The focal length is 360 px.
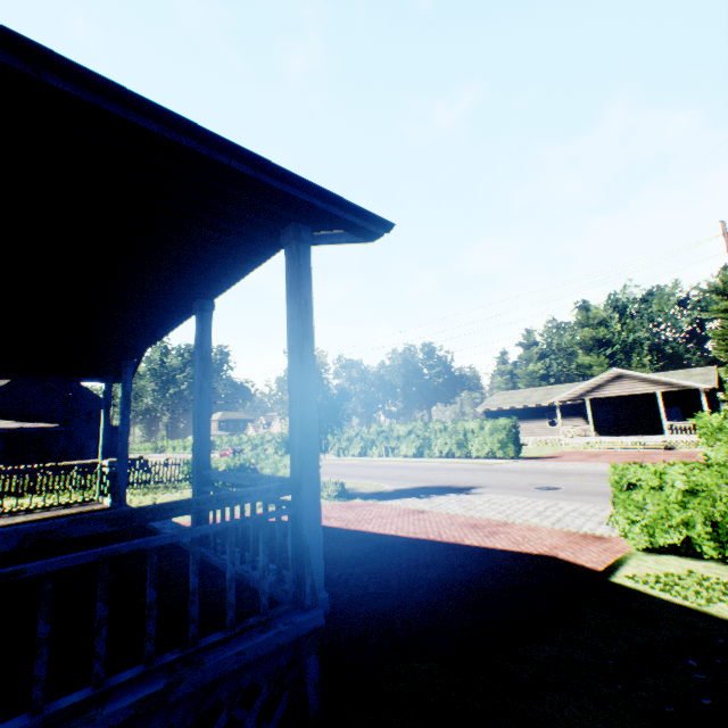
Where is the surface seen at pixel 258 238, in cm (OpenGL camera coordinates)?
(-109, 130, -377)

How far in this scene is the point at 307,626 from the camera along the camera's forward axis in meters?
2.80

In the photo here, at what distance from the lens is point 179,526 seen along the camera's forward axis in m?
6.50

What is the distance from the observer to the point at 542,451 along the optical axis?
33625mm

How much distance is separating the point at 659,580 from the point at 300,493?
268 inches

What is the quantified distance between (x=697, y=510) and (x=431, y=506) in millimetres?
7855

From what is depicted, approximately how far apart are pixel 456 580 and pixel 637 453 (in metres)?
28.3

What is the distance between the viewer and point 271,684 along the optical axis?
2725 mm

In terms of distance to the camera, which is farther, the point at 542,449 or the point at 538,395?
the point at 538,395

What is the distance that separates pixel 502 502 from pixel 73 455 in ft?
139

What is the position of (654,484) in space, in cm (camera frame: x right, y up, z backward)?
(612, -253, -767)

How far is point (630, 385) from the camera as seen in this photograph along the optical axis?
2980cm

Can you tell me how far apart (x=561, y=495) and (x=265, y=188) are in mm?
15277

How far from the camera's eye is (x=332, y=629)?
4250 millimetres

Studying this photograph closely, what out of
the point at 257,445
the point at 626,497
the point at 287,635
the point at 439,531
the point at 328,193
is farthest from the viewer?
the point at 257,445

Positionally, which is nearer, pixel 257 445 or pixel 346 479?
pixel 346 479

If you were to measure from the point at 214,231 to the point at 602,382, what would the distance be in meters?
35.4

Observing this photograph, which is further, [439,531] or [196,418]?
[439,531]

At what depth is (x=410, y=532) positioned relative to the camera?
9.35 m

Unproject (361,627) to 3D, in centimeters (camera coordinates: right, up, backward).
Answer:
(-3, -311, -430)

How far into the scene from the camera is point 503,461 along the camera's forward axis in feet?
85.9

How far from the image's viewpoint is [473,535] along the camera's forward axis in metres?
9.11

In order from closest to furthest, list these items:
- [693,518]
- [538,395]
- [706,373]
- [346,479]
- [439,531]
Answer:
[693,518] < [439,531] < [346,479] < [706,373] < [538,395]
